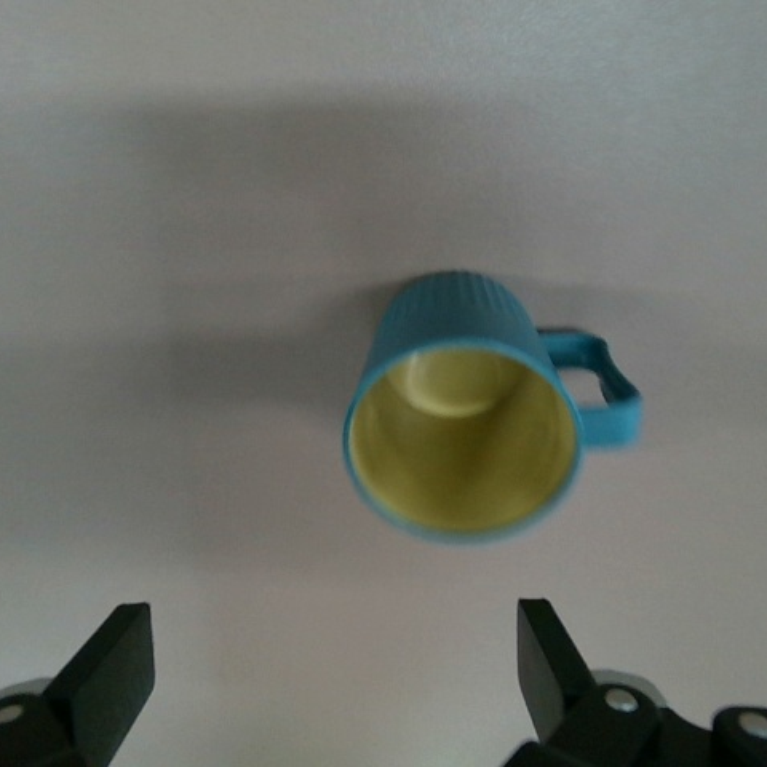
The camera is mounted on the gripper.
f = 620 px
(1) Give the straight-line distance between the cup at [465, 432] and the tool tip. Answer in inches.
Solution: That's about 5.8 in.
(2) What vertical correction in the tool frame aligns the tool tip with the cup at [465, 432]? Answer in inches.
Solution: You'd move 0.9 in up.
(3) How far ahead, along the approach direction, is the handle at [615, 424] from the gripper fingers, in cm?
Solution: Approx. 9.1 cm.
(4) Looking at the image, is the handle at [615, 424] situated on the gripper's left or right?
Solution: Right, that's it.
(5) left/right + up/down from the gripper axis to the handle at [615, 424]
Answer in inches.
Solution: It's 4.3 in right and 1.3 in up.
